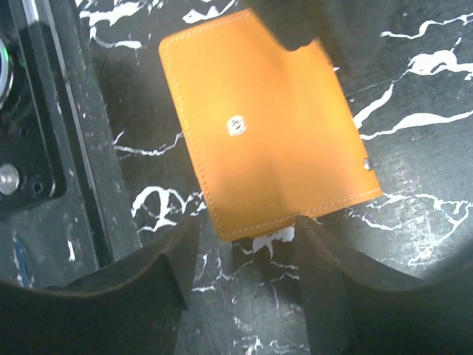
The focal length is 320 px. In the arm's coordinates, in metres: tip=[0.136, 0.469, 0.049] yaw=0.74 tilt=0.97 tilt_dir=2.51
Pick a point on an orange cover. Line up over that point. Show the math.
Orange cover: at (276, 149)
Spot straight below the gripper: (246, 221)
Error right in the picture ≈ 0.014 m
Error up in the picture ≈ 0.033 m
Picture right, in the arm's axes = (cos(yaw), sin(yaw)) = (cos(0.74), sin(0.74)) = (0.738, 0.674)
Picture up, in the arm's axes = (-sin(yaw), cos(yaw)) = (-0.674, 0.738)
Move = error right × picture right + error up × picture up = 0.014 × (0.738, 0.674) + 0.033 × (-0.674, 0.738) = (-0.012, 0.034) m
New position = tip + move = (0.136, 0.469) + (-0.012, 0.034) = (0.124, 0.503) m
Distance to move = √((-0.012)² + 0.034²) = 0.036 m
Already lined up (within 0.02 m)? 0.036 ≥ 0.02, so no
